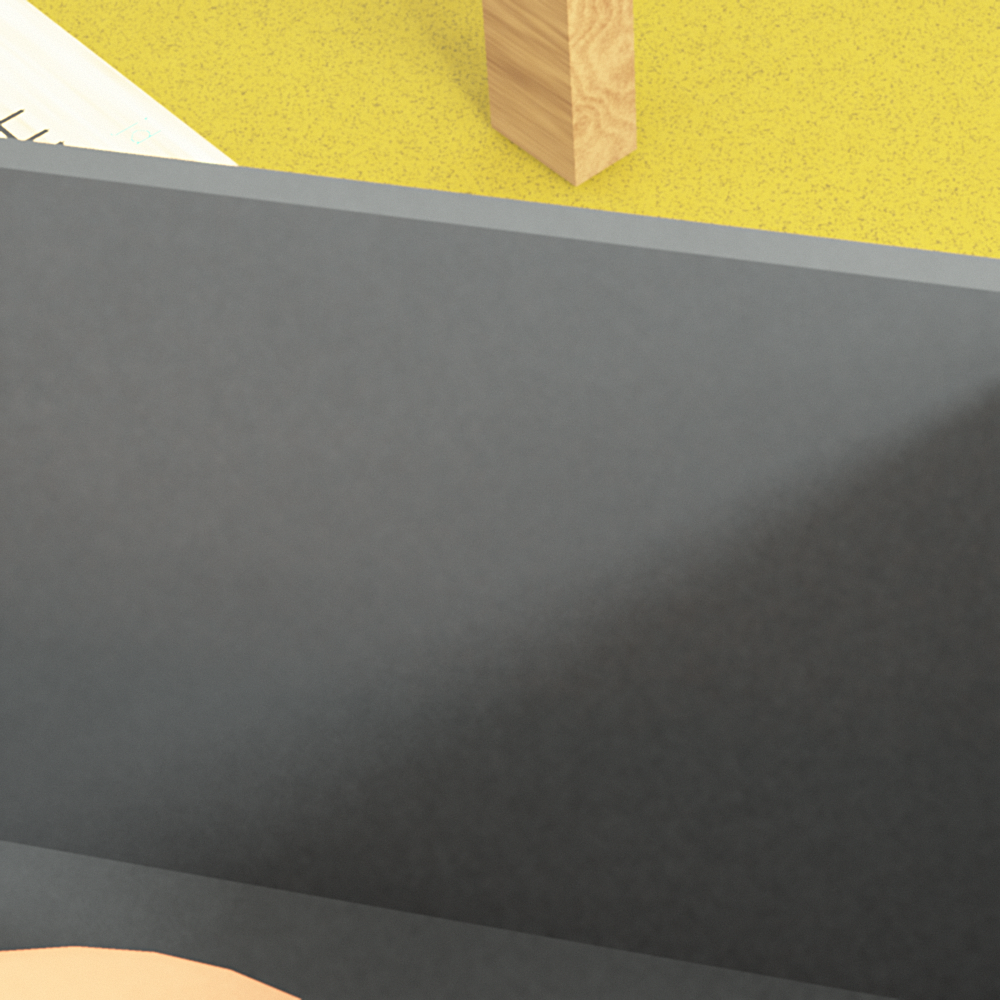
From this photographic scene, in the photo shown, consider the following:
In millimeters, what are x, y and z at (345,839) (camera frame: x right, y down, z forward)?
(-35, 76, 629)

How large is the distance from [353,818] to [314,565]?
0.281 feet

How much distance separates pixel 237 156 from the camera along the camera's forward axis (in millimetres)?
2074

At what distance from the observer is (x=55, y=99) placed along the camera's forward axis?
0.86 meters

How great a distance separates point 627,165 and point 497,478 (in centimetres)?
153.8

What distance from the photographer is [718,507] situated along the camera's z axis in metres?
0.52

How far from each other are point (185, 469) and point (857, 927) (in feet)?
0.59

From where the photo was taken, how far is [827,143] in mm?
2047

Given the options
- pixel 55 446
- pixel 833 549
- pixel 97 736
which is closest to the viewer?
pixel 833 549

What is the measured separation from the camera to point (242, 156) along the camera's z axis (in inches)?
81.65

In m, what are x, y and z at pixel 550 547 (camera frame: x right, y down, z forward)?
(0.010, 0.009, 0.537)

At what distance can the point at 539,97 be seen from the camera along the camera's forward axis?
2.00 m

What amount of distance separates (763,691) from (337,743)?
0.10 meters

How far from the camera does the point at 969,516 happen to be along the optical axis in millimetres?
502

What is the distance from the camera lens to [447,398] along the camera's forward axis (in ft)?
1.68

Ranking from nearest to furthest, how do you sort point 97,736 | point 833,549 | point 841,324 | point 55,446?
point 841,324, point 833,549, point 55,446, point 97,736

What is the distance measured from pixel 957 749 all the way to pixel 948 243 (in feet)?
4.76

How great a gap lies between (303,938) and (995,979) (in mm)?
157

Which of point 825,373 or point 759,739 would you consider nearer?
point 825,373

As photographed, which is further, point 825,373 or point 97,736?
point 97,736

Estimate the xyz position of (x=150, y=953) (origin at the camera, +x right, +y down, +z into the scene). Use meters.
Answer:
(-0.068, 0.089, 0.547)

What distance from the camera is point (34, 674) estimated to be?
611 mm

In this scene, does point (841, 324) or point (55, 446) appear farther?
point (55, 446)
